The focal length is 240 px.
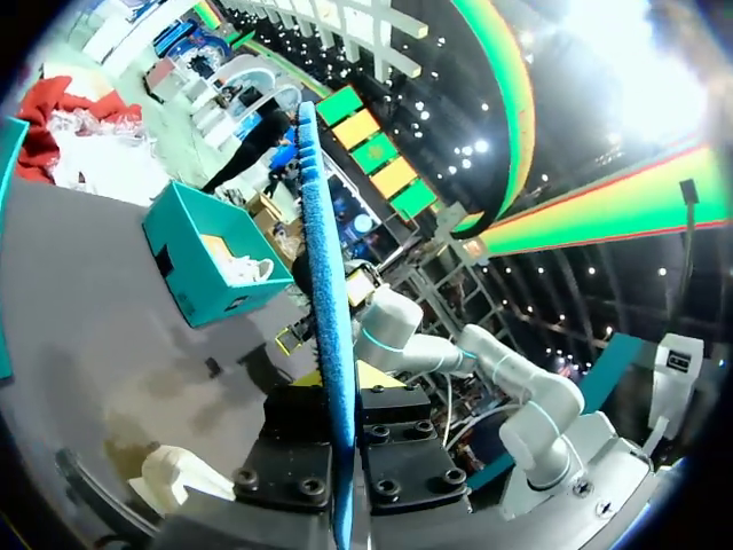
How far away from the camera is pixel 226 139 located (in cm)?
421.7

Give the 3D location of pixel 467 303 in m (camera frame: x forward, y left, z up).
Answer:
(2.250, -1.118, -0.305)

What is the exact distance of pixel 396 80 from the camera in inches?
202.19

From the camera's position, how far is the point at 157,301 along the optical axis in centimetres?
34.7

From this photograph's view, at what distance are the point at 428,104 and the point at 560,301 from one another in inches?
246.14

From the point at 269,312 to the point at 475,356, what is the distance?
2.180ft

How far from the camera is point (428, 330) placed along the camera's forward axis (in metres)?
2.323

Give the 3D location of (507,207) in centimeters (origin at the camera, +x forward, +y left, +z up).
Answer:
(460.8, -344.6, 147.7)

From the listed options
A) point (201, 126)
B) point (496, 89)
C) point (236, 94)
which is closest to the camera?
point (496, 89)

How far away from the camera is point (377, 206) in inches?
267.61

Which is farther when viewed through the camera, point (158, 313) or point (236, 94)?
point (236, 94)

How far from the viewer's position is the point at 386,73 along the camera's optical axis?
4902 millimetres

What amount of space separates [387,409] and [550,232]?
549.6 cm

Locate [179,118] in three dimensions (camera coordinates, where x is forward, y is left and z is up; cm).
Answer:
(317.1, 362.7, 315.4)

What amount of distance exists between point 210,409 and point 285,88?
6.823 metres

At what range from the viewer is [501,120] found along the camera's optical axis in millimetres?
3421

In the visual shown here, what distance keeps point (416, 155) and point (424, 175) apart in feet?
2.369

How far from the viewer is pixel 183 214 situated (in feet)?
1.272

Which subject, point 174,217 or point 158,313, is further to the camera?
point 174,217

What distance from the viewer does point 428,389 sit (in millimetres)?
2381

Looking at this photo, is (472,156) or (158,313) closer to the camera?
(158,313)

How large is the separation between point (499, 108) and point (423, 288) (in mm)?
4032

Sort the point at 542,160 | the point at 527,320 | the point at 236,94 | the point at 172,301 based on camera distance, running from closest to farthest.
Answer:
the point at 172,301, the point at 542,160, the point at 236,94, the point at 527,320
